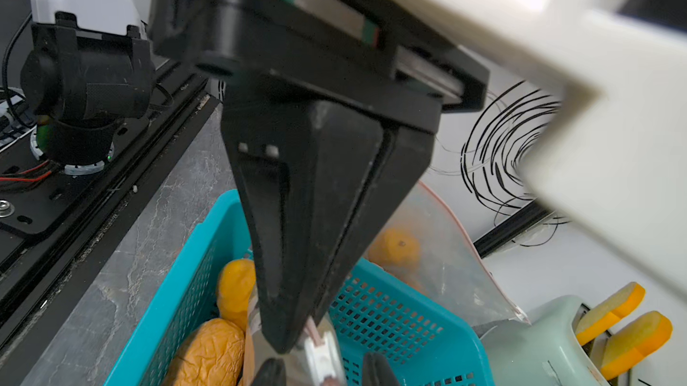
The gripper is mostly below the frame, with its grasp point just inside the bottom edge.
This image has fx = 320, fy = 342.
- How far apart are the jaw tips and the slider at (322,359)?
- 0.008 metres.
